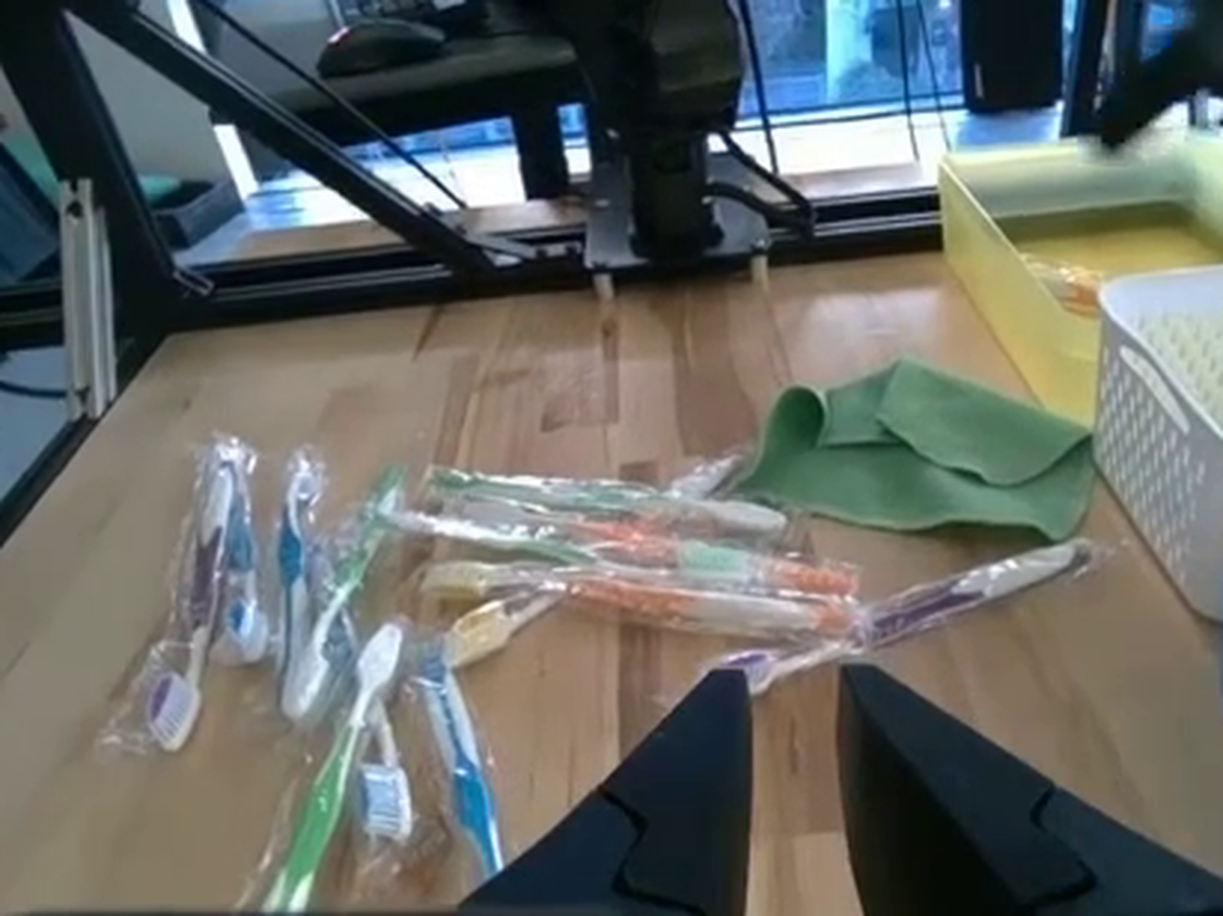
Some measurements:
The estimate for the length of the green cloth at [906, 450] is 15.6 centimetres.
